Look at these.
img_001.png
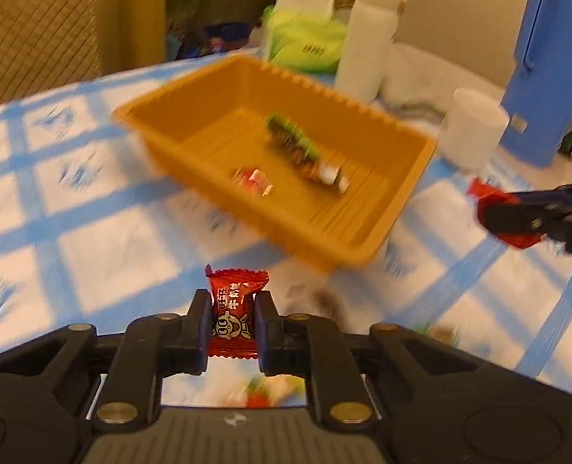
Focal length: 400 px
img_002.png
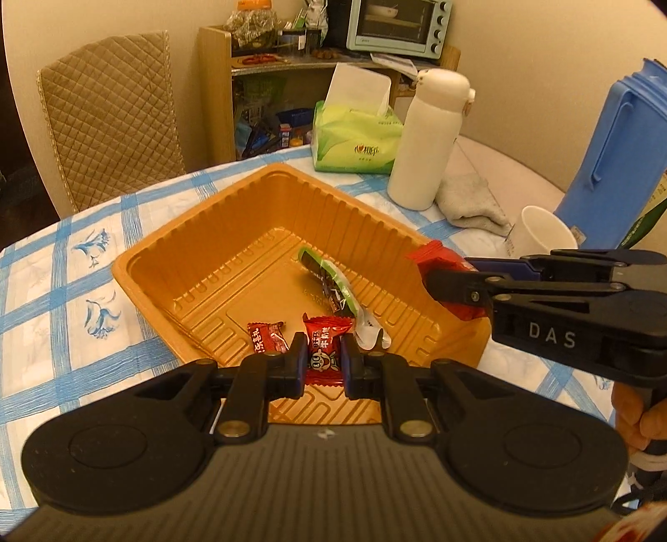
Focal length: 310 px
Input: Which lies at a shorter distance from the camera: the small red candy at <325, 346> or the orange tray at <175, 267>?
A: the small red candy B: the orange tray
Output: A
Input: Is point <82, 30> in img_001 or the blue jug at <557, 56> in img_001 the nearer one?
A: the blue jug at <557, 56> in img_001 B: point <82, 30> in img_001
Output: A
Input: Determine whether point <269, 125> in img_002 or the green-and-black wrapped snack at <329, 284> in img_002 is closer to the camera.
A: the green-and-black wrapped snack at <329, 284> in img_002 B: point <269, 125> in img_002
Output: A
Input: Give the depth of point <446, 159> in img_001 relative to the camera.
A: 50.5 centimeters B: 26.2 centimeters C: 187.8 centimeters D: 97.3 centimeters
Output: A
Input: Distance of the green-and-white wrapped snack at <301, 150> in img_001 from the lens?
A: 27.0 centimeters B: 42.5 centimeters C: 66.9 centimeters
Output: B
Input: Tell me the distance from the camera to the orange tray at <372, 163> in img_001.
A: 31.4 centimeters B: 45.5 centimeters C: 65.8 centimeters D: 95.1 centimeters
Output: B
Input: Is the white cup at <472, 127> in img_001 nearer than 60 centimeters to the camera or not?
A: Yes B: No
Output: A
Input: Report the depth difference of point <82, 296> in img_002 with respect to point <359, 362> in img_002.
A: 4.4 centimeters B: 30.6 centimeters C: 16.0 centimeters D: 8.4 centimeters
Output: C
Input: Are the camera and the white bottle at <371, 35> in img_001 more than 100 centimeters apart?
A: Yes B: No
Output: B
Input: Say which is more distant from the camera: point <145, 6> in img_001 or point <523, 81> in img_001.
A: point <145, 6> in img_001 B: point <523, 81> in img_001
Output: A
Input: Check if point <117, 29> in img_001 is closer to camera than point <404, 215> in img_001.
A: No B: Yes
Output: A
